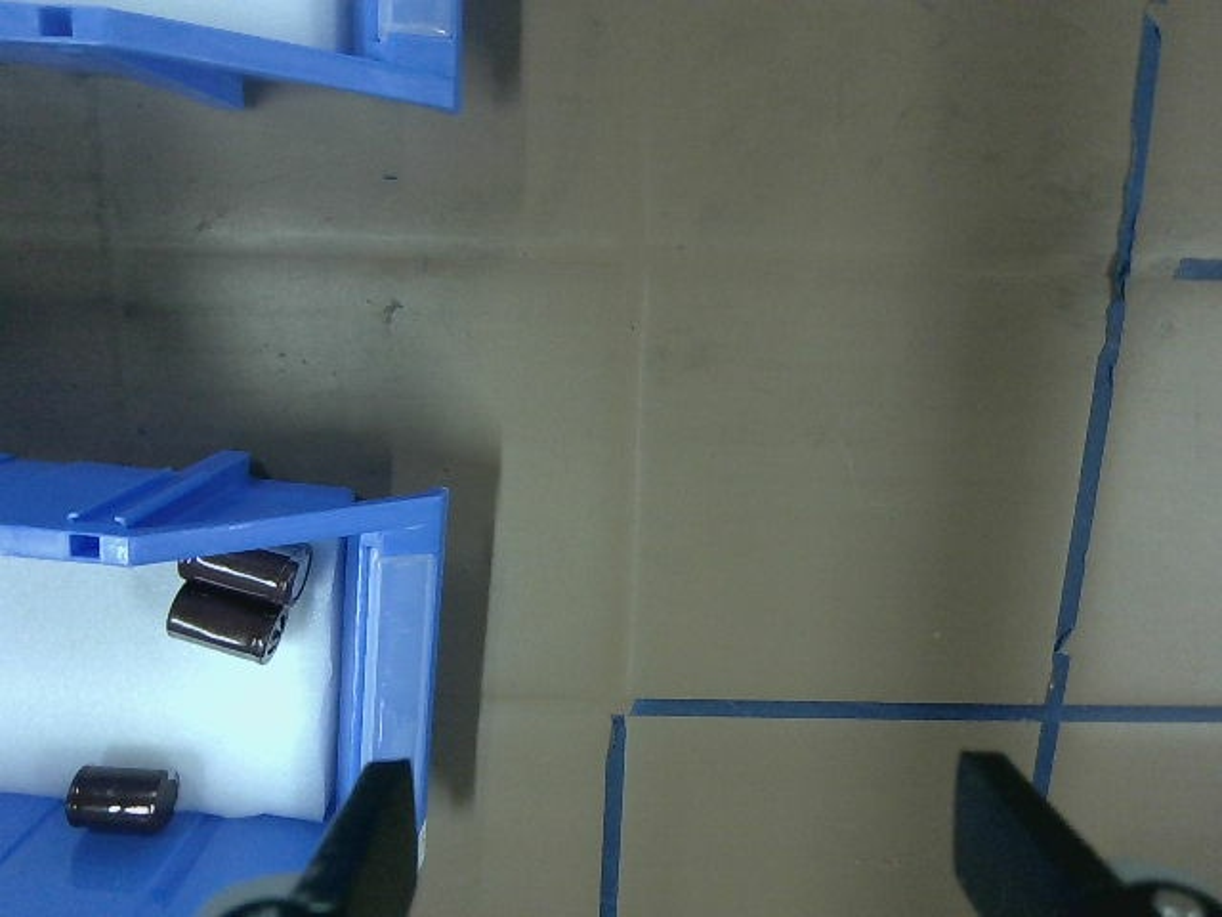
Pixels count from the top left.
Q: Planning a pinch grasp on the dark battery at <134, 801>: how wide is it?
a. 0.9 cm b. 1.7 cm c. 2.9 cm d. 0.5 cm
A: c
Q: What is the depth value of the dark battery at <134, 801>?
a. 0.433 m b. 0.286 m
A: a
